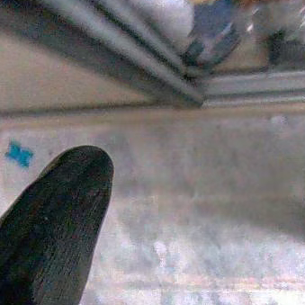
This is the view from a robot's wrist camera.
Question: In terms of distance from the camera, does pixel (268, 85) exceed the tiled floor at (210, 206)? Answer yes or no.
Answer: No.

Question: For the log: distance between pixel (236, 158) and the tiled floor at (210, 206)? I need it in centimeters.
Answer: Around 9.9cm.

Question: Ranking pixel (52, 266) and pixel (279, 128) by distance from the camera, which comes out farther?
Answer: Pixel (279, 128).

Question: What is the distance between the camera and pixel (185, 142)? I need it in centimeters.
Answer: Around 65.3cm.

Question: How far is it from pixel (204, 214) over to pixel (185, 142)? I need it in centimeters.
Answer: Around 13.4cm.

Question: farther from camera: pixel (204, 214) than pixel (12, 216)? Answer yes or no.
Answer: Yes.

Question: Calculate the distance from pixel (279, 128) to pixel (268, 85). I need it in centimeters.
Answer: Around 10.4cm.

